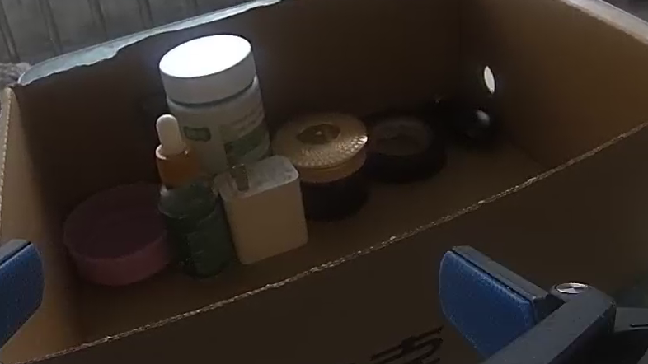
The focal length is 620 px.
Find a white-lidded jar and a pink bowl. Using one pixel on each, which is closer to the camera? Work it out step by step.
White-lidded jar: at (208, 76), depth ≈ 36.6 cm
Pink bowl: at (113, 235), depth ≈ 40.4 cm
Depths: 36.6 < 40.4
Closer: white-lidded jar
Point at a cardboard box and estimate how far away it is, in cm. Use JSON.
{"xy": [603, 105], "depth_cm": 31.8}
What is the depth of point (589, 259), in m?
0.262
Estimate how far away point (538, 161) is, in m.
0.396
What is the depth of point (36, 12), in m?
1.861
